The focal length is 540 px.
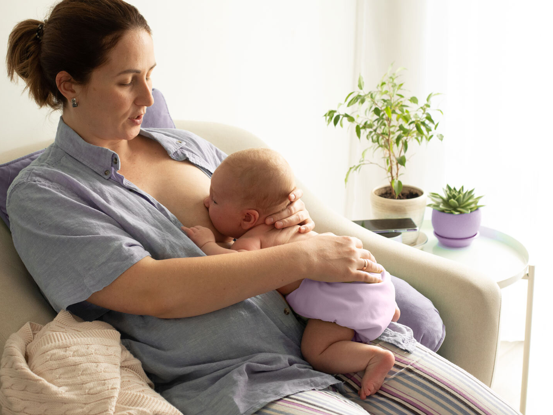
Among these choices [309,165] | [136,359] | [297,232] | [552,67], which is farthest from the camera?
[309,165]

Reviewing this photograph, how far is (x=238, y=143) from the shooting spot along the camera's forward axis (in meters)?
1.91

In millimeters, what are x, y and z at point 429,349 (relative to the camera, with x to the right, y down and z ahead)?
(374, 348, 1325)

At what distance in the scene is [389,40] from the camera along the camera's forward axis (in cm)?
279

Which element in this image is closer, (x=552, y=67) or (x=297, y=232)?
(x=297, y=232)

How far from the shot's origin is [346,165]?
3.13 m

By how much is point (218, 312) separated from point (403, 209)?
3.62 feet

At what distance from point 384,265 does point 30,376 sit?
1.04 m

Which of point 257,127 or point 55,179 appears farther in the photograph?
point 257,127

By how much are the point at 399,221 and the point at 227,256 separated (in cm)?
99

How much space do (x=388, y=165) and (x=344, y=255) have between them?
4.18 feet

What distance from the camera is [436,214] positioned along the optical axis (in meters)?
2.03

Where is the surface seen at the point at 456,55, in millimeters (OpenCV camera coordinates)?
(858, -725, 2580)

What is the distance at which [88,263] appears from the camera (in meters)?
1.13

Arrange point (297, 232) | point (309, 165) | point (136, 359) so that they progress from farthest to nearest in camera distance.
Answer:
1. point (309, 165)
2. point (297, 232)
3. point (136, 359)

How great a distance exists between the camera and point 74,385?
3.31ft

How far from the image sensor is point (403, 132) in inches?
82.9

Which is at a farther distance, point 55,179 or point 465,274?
point 465,274

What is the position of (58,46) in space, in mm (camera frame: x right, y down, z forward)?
(-510, -376, 1248)

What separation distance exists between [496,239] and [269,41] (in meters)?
1.31

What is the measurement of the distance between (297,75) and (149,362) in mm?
1809

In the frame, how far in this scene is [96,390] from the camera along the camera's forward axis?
1007 millimetres

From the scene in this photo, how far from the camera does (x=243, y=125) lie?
2503 mm
